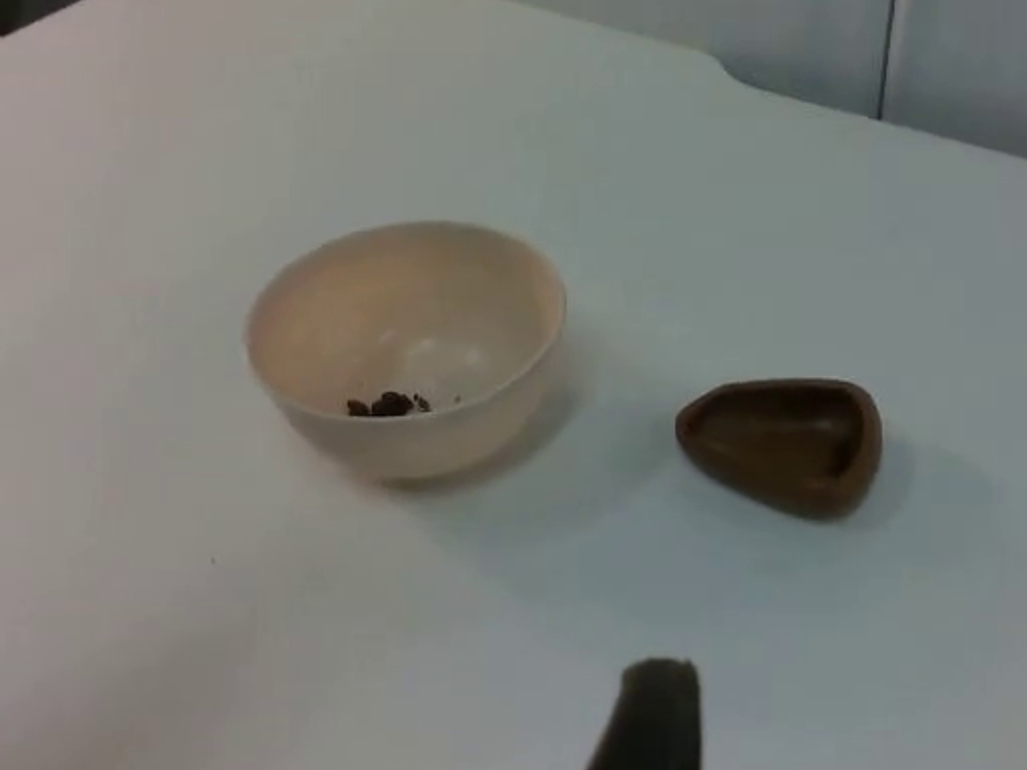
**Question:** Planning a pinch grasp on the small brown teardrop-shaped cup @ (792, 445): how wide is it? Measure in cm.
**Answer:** 8.9

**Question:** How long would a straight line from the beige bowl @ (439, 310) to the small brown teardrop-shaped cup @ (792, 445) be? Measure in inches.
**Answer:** 7.7

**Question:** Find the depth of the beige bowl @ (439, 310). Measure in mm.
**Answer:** 627

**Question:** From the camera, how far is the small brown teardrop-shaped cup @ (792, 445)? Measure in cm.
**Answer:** 57.4

